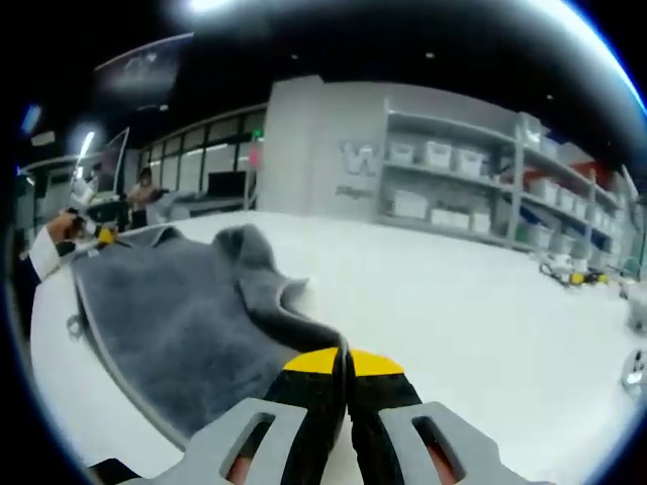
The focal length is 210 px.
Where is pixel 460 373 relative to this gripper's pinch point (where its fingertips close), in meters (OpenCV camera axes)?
(0.097, 0.051, 0.015)

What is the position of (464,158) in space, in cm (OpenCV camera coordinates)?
(123.0, -90.2, 165.9)

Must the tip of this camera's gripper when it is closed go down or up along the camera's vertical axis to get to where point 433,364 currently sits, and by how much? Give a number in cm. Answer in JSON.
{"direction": "down", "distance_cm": 4.4}

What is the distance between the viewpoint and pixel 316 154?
2.617 m

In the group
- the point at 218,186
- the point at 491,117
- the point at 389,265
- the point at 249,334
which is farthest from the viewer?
the point at 218,186

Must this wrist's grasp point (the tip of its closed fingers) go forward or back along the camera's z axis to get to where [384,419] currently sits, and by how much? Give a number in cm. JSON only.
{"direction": "back", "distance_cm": 7.2}

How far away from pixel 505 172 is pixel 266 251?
3.078m

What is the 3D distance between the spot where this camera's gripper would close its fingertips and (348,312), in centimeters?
11.1

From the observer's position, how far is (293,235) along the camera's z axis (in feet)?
1.985

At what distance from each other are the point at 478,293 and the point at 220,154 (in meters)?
4.489

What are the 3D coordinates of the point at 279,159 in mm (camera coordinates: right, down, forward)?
(-763, -1245, 2625)

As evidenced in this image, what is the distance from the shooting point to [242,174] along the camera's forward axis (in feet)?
9.270

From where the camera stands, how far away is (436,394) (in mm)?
123

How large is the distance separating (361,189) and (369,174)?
22.1 centimetres

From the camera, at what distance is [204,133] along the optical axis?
3417mm

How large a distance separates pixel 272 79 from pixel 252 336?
3648mm

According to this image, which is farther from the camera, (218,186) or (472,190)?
(218,186)

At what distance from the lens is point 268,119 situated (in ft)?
8.195

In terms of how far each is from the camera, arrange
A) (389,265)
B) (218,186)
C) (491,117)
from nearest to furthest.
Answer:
(389,265)
(491,117)
(218,186)

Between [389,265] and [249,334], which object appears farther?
[389,265]

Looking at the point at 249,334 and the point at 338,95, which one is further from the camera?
the point at 338,95

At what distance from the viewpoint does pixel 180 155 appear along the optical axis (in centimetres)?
365.2

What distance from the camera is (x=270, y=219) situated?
34.46 inches

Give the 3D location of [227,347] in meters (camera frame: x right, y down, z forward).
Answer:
(-0.088, 0.077, 0.146)

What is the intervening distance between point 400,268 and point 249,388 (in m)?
0.359

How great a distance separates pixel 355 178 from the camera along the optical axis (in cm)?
260.4

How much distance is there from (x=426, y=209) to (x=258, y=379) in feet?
7.699
